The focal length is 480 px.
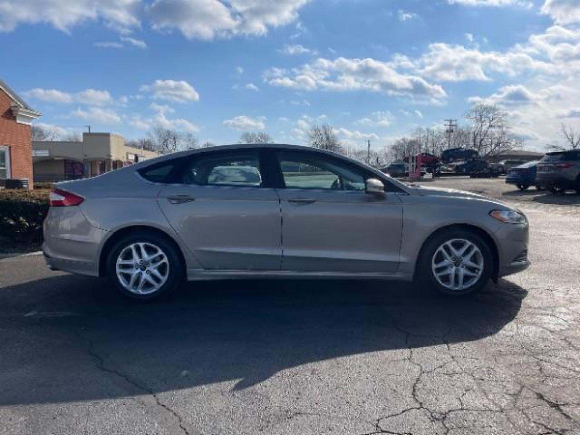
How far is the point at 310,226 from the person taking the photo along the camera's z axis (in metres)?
4.95

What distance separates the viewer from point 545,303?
5039mm

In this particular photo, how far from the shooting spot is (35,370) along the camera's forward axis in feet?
11.4

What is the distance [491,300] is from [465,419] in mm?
2599

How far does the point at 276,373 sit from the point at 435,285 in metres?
2.37

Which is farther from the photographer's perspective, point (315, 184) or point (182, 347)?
point (315, 184)

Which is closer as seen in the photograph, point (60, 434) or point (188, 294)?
point (60, 434)

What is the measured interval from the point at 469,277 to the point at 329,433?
3019 millimetres

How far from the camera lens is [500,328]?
4.31m

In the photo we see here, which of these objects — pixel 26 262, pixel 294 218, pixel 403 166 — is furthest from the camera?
pixel 403 166

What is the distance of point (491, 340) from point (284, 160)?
2655mm

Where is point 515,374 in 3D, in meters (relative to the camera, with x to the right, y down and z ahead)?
(1.59, 1.11, 3.40)

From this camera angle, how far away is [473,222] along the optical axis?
199 inches

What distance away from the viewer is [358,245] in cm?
500

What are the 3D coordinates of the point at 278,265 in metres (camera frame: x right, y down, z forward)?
(-0.12, 0.50, 5.00)

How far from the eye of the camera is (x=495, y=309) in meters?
4.86

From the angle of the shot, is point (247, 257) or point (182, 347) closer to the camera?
point (182, 347)

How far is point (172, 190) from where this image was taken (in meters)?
4.98

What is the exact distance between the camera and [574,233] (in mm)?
9812

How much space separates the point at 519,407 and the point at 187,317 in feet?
9.57

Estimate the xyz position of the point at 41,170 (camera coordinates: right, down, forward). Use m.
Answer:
(-31.14, -5.87, 60.31)

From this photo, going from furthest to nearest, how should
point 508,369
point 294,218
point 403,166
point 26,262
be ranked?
1. point 403,166
2. point 26,262
3. point 294,218
4. point 508,369

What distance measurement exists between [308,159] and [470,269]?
208 cm
